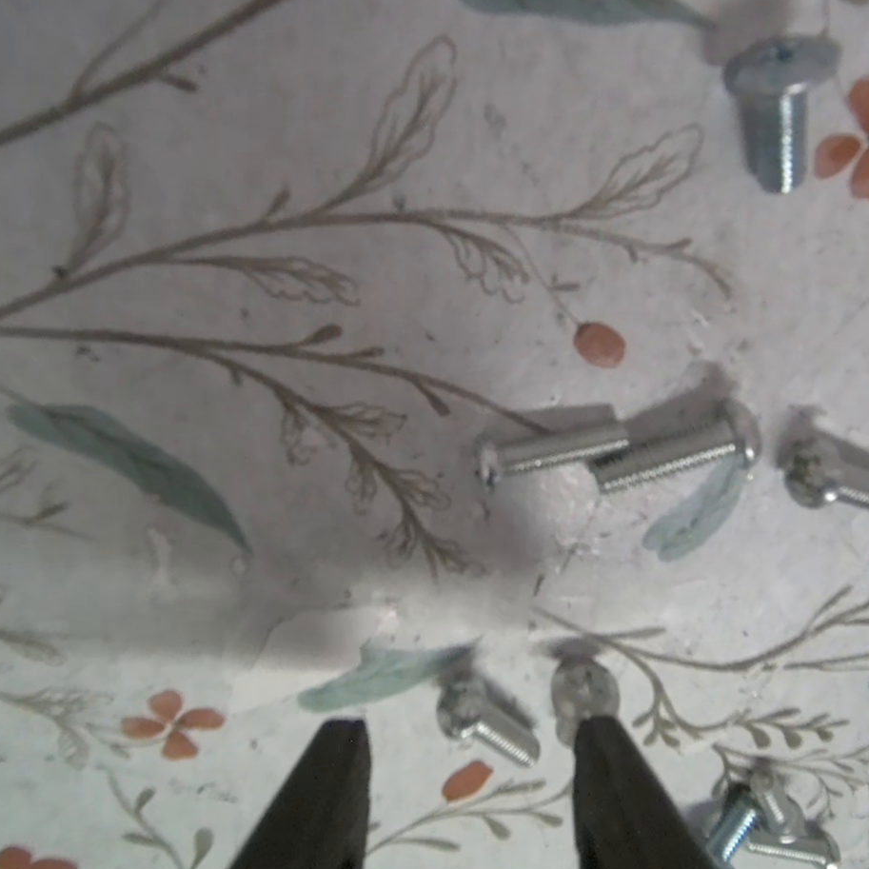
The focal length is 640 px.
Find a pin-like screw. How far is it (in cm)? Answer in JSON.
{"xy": [720, 439], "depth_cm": 9.8}
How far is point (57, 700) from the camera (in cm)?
10.2
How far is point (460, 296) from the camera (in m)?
0.085
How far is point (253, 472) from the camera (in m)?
0.091
